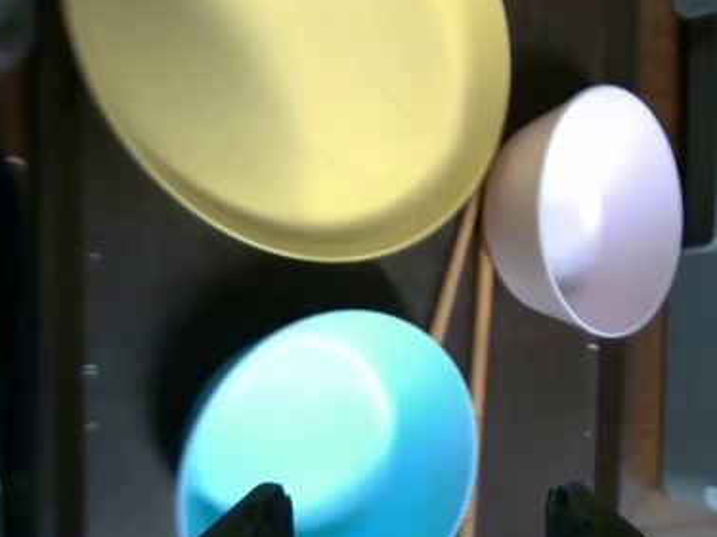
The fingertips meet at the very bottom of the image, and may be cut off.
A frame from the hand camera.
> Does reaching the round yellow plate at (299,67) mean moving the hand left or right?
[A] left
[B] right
[A]
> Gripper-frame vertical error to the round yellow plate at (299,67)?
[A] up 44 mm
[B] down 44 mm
[A]
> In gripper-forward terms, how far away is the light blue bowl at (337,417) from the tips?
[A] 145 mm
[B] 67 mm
[A]
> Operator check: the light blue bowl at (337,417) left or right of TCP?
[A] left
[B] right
[A]
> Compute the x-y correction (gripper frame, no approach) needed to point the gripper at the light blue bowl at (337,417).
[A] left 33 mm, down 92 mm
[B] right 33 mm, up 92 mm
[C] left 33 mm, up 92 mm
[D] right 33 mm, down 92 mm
[A]
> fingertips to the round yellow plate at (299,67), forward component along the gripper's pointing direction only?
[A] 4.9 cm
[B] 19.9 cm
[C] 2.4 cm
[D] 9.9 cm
[B]
